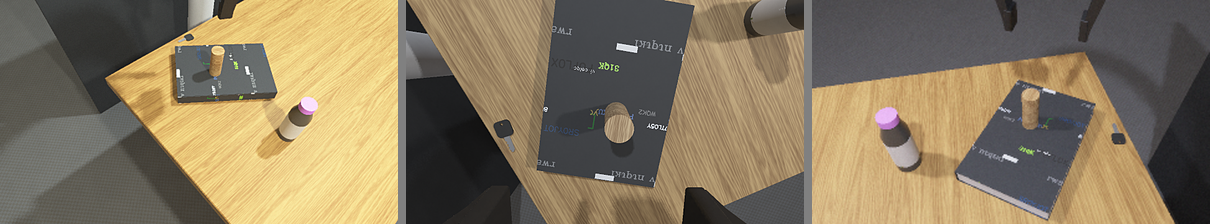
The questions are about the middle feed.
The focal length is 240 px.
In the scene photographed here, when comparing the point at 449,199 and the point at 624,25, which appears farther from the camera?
the point at 449,199

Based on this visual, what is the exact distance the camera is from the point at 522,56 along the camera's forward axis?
1.008 feet

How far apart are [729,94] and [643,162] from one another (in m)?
0.145

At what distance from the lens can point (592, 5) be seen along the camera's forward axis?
0.271 m

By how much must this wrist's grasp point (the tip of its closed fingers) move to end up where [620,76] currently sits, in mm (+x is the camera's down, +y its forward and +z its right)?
(-91, 167, 22)

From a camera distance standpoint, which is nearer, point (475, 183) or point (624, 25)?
point (624, 25)

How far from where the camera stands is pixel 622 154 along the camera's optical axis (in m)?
0.307

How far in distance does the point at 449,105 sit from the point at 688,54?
2.584ft

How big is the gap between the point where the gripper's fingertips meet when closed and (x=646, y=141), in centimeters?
19.3

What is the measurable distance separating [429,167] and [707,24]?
704mm

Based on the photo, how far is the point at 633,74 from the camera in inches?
11.28

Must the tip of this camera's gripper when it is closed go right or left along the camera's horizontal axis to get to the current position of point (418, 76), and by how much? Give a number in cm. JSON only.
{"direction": "left", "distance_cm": 35.4}

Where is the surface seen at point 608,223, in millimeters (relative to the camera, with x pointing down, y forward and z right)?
(166, 357, 6)

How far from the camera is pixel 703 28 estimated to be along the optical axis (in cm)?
30.0

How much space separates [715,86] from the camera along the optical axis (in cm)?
31.5

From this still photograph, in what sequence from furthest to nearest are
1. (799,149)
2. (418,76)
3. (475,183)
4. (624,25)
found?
1. (475,183)
2. (418,76)
3. (799,149)
4. (624,25)

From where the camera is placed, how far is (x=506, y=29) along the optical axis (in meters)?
0.301

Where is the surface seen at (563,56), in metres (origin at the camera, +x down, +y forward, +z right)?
(-0.065, 0.282, -0.049)

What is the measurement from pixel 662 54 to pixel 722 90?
10.2 cm

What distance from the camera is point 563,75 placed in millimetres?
287

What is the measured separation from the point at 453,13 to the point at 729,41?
1.132 feet

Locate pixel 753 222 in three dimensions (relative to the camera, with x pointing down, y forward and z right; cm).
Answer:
(47.5, 103.7, 63.8)

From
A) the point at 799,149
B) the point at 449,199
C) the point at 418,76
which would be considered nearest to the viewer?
the point at 799,149

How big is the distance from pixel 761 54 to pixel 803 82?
0.069 metres

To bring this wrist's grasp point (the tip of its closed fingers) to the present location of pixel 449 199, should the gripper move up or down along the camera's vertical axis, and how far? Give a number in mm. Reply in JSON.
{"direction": "down", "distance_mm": 180}

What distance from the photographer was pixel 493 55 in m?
0.307
